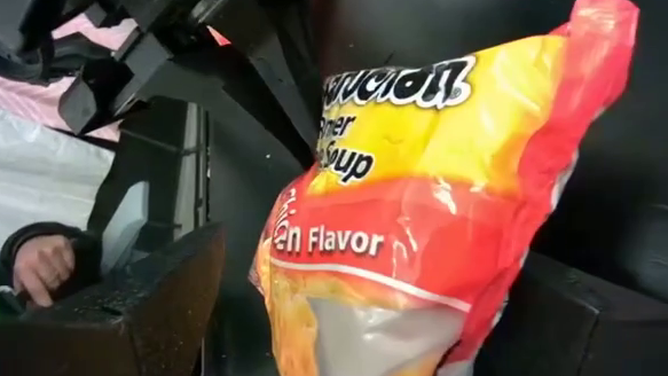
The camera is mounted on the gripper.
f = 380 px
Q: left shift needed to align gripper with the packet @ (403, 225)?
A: No.
